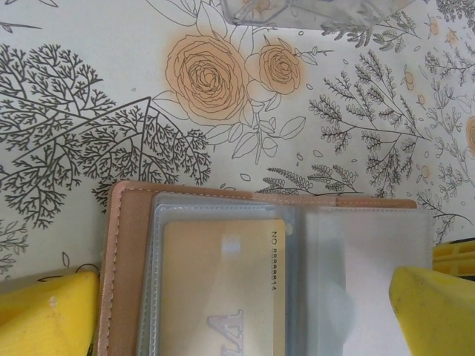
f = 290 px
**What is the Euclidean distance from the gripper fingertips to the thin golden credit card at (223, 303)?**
1.3 cm.

